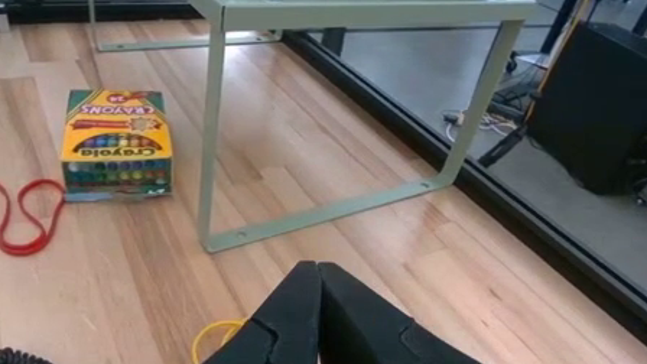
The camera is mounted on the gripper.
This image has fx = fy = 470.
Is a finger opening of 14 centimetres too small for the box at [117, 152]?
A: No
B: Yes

A: No

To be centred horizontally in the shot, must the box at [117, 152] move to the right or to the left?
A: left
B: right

B: right

